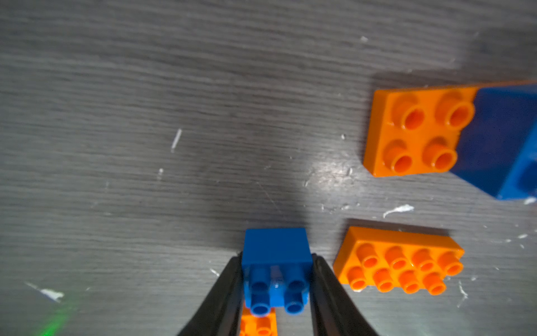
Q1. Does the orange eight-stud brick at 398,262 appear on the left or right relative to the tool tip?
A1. right

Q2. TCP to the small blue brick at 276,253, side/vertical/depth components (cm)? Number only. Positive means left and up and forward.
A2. [-0.2, +1.8, -0.6]

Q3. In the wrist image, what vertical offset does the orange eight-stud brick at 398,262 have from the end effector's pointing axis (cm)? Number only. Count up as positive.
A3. +0.1

